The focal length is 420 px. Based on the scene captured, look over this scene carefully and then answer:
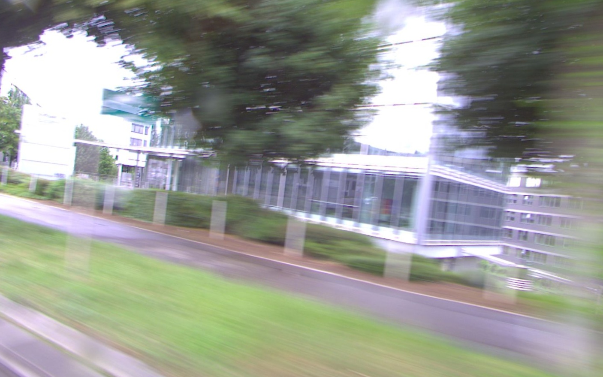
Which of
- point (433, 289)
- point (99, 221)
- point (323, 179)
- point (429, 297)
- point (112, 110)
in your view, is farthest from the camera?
point (323, 179)

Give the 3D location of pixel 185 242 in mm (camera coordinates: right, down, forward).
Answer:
(-2860, 1296, 10717)

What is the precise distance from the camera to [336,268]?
9103mm

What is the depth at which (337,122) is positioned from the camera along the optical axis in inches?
512

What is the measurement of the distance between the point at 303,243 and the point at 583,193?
7.67 metres

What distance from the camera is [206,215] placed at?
40.5 feet

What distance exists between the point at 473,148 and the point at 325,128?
373 cm

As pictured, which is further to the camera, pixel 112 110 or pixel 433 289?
pixel 433 289

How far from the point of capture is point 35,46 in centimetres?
799

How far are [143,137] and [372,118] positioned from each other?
24.8 ft

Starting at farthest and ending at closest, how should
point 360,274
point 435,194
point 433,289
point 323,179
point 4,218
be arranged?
point 323,179, point 435,194, point 4,218, point 360,274, point 433,289

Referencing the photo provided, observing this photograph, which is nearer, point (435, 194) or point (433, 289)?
point (433, 289)

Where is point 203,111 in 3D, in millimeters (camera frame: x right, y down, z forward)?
(-2466, -1879, 11159)

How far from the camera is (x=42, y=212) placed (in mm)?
13227

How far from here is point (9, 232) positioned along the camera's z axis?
7.95 m

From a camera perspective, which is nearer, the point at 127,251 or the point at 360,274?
the point at 127,251

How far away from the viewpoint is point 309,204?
29.1 meters

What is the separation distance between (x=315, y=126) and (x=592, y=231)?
354 inches

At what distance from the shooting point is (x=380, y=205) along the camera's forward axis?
2487 cm

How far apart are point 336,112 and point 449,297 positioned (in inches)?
264

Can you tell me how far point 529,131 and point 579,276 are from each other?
6270 millimetres

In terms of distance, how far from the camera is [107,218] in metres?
13.8

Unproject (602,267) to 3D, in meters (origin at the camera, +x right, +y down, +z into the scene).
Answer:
(1.82, 0.46, 2.41)
